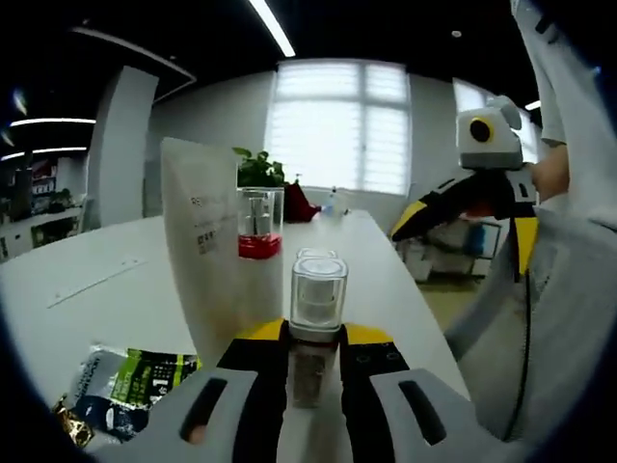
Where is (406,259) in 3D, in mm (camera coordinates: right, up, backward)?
(968, -296, -1938)

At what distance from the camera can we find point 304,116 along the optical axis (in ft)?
7.442

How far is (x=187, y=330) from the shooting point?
0.193 m

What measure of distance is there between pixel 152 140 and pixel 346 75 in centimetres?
337.8

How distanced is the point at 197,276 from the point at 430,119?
2.790m

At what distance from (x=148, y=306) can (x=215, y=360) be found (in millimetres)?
217

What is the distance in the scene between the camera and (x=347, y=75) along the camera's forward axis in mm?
2061

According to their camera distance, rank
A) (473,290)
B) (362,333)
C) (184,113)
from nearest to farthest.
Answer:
1. (362,333)
2. (473,290)
3. (184,113)

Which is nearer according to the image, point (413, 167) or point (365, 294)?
point (365, 294)

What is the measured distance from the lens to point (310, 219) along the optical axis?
40.12 inches

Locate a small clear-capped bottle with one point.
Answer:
(316, 301)

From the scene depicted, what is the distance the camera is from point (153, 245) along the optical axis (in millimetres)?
459

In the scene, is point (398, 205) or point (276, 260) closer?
point (276, 260)

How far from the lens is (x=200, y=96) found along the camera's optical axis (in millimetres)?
2360

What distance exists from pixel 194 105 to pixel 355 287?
352.5 centimetres

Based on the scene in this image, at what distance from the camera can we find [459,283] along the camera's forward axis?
2042 millimetres

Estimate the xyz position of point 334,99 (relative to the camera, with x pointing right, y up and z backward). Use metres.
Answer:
(0.269, 1.641, -2.167)

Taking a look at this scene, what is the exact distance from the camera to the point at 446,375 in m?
0.138
